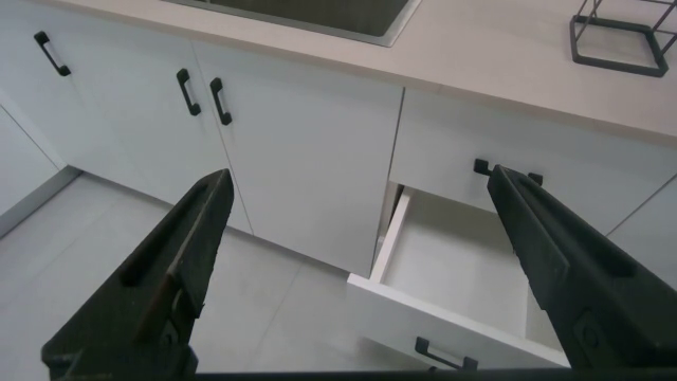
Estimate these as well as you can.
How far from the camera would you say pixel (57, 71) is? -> Roughly 82.6 cm.
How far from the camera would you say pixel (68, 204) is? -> Roughly 129.2 cm.
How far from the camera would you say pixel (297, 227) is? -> Roughly 97.1 cm.
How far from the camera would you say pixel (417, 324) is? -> Roughly 57.0 cm.
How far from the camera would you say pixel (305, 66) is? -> Roughly 56.5 cm.
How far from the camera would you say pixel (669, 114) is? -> Roughly 46.1 cm.
